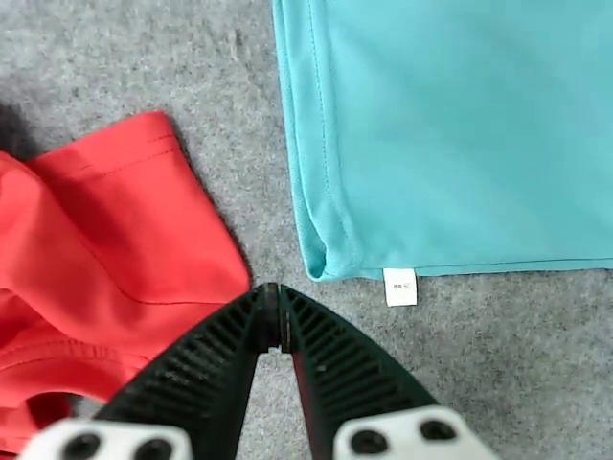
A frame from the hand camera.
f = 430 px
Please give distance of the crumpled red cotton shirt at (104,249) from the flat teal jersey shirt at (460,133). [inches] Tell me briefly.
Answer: About 6.8 inches, straight-line.
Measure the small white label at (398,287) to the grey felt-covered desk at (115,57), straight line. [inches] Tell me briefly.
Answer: Close to 6.6 inches.
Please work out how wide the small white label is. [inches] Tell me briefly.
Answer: Close to 0.6 inches.
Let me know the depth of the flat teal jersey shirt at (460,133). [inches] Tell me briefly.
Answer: The depth is 7.9 inches.
